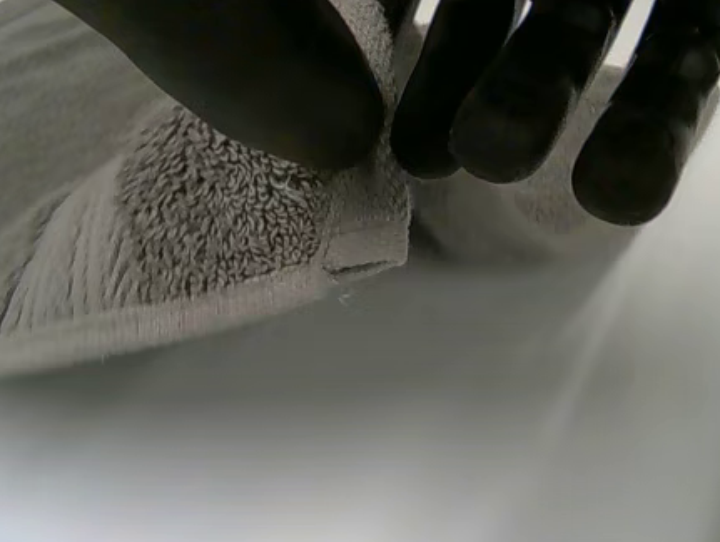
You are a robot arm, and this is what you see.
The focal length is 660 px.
Prompt: The spot at pixel (602, 499) or the spot at pixel (62, 457), which one's closer?
Response: The spot at pixel (602, 499)

Prompt: The spot at pixel (435, 398) or the spot at pixel (623, 465), which one's closer?
Response: The spot at pixel (623, 465)

Prompt: The spot at pixel (391, 541) or the spot at pixel (692, 219), which one's closer?
Response: The spot at pixel (391, 541)

Prompt: I'd like to know the distance between the spot at pixel (623, 465) and the spot at pixel (435, 398). Give it in cm.
Response: About 6.8 cm

Prompt: Does the spot at pixel (512, 246) lie beyond 20 cm of the camera?
Response: Yes

